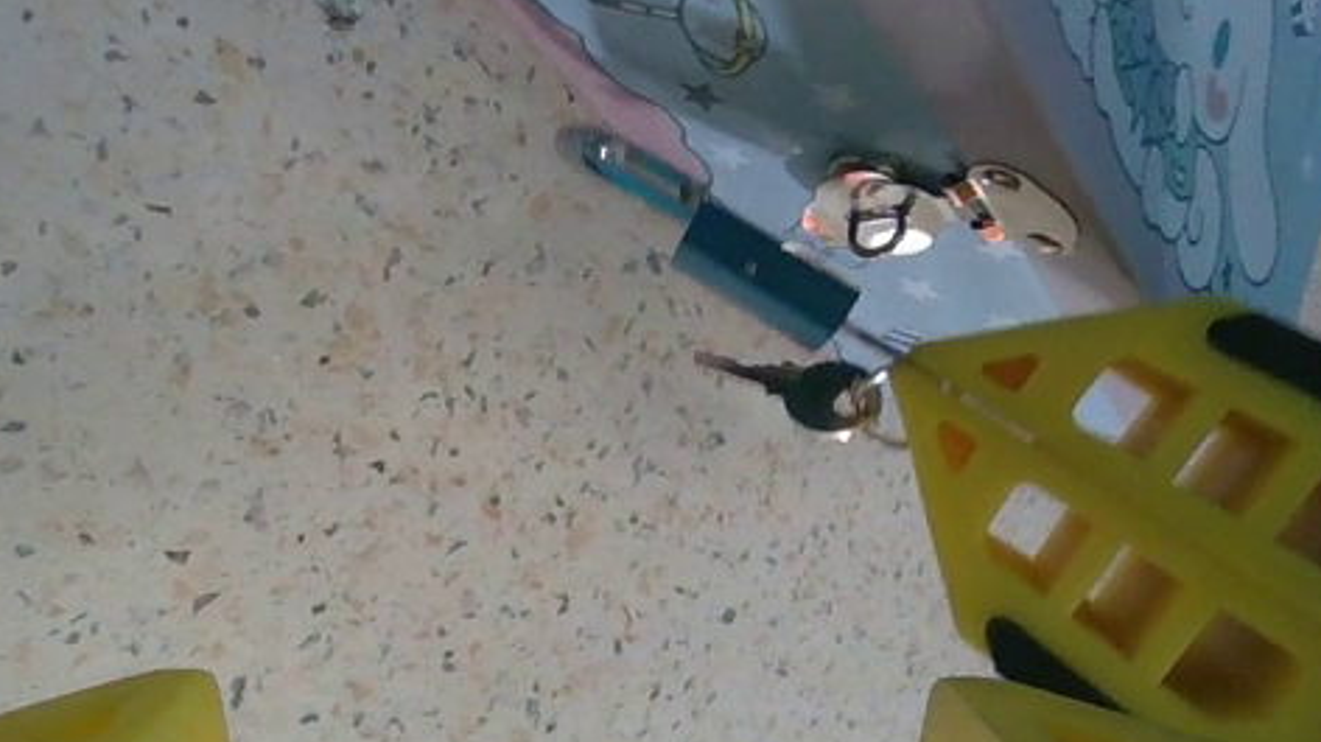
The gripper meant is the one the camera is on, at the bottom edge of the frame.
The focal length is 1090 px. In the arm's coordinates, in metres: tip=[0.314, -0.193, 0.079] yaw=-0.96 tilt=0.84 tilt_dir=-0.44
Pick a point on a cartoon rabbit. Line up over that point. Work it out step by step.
Cartoon rabbit: at (1190, 23)
Going straight down, the gripper lands at: (213, 557)
Error right in the picture ≈ 0.113 m
Error up in the picture ≈ 0.072 m
Picture right, in the arm's axes = (cos(yaw), sin(yaw)) = (cos(-0.96), sin(-0.96)) = (0.574, -0.819)
Picture up, in the arm's axes = (-sin(yaw), cos(yaw)) = (0.819, 0.574)
Move = error right × picture right + error up × picture up = 0.113 × (0.574, -0.819) + 0.072 × (0.819, 0.574) = (0.124, -0.051) m
Goal = tip + move = (0.314, -0.193) + (0.124, -0.051) = (0.438, -0.244) m
Distance to move = √(0.124² + (-0.051)²) = 0.134 m
Lined up to begin with (within 0.02 m)? 0.134 ≥ 0.02, so no
